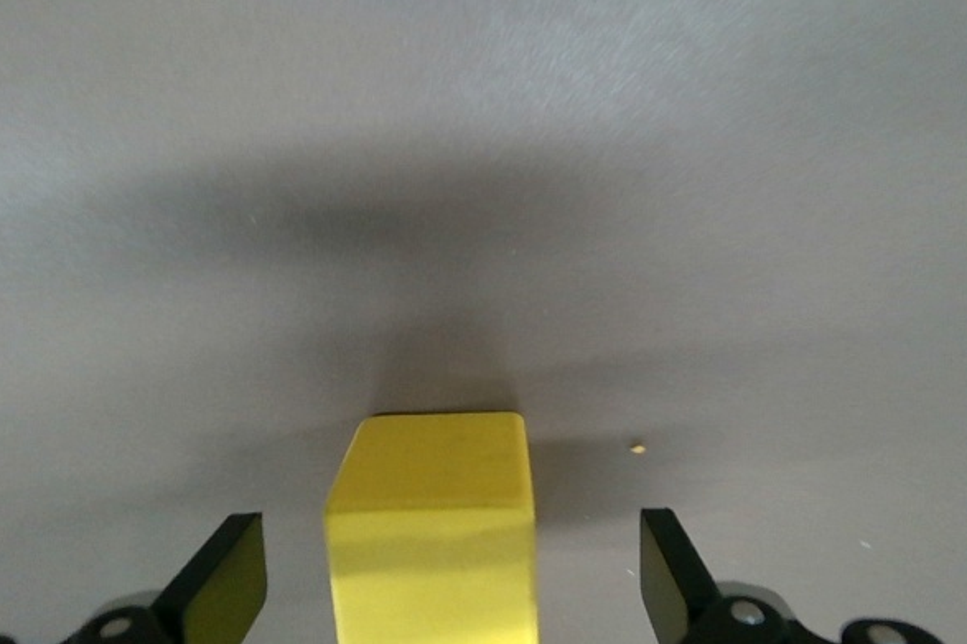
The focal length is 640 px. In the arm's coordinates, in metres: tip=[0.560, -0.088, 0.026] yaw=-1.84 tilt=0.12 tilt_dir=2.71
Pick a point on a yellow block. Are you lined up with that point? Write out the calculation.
Yellow block: at (437, 562)
Where the gripper would land: (452, 522)
Offset right in the image ≈ -0.003 m
Offset up in the image ≈ -0.002 m
Image right, in the arm's axes = (cos(yaw), sin(yaw)) = (cos(-1.84), sin(-1.84)) = (-0.266, -0.964)
Image up, in the arm's axes = (-sin(yaw), cos(yaw)) = (0.964, -0.266)
Move = offset right × image right + offset up × image up = -0.003 × (-0.266, -0.964) + (-0.002) × (0.964, -0.266) = (-0.001, 0.003) m
Goal = tip + move = (0.560, -0.088) + (-0.001, 0.003) = (0.559, -0.085) m
Length of the move = √((-0.001)² + 0.003²) = 0.003 m
Lined up (within 0.02 m)? 0.003 < 0.02, so yes
